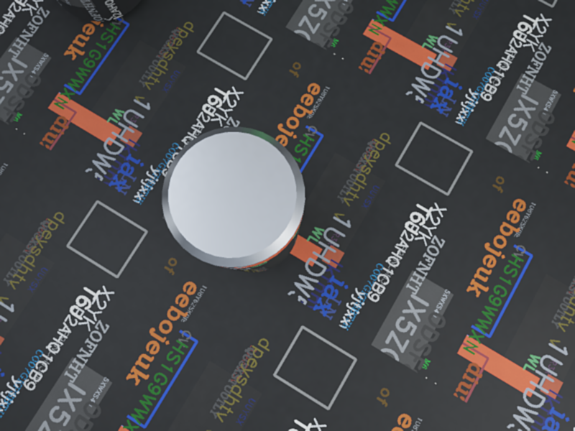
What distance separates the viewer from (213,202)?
0.204m

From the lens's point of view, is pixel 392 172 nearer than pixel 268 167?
No

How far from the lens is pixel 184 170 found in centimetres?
20.6

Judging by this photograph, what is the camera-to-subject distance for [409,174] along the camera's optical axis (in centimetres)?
33.1

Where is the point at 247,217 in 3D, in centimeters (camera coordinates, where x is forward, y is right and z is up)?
(20.3, -1.8, -0.1)

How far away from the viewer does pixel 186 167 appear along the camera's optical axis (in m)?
0.206

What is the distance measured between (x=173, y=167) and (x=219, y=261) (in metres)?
0.048

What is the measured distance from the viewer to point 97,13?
33.2 cm

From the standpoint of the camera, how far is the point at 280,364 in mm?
311

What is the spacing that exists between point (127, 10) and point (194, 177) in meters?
0.208

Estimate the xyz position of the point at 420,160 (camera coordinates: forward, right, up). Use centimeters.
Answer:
(33.2, 9.8, 4.0)

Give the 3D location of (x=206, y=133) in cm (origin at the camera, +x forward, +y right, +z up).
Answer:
(21.2, -3.8, 3.8)

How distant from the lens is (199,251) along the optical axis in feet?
0.661

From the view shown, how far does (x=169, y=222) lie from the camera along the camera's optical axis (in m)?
0.205

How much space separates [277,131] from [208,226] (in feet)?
0.498

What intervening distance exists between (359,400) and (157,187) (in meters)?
0.206

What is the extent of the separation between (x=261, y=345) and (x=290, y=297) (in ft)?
0.127

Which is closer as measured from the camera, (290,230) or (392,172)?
(290,230)

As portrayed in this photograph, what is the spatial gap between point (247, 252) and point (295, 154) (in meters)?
0.148

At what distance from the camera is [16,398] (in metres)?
0.308

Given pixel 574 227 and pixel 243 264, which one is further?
pixel 574 227
